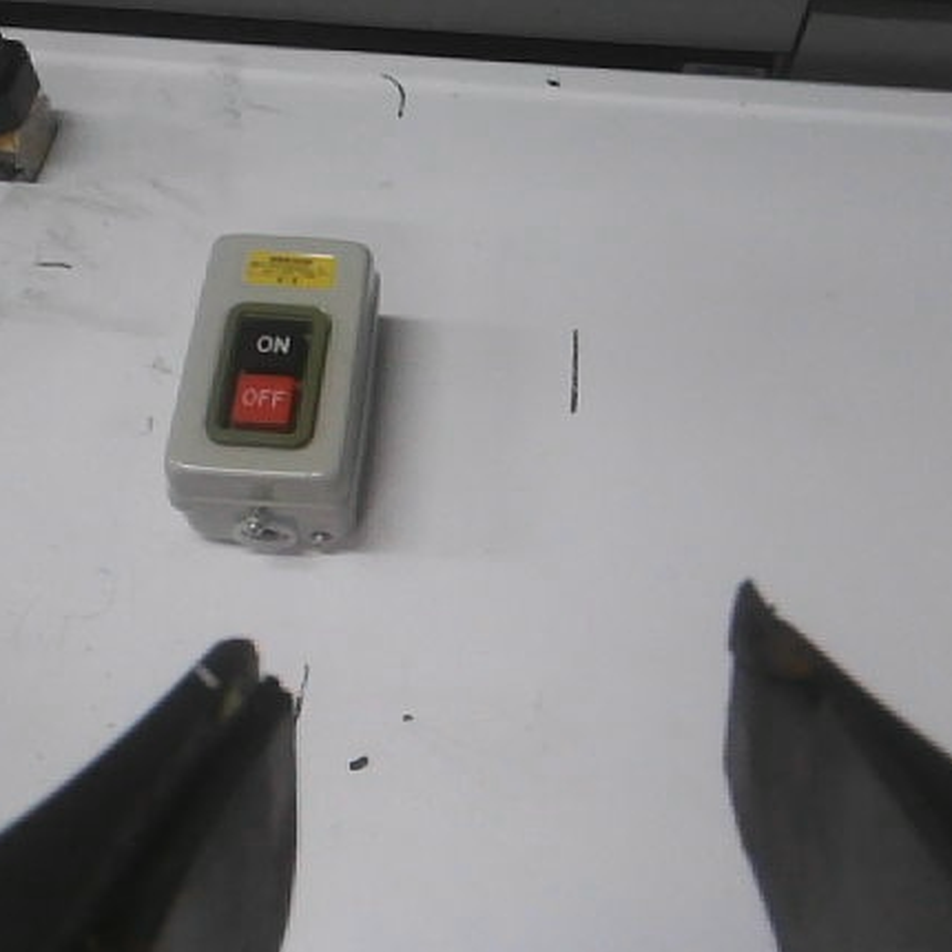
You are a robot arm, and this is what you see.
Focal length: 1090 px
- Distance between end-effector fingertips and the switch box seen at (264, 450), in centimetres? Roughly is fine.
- My estimate: 23 cm.
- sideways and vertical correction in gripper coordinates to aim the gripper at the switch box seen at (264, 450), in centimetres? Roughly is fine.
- You'd move 7 cm left and 6 cm down.
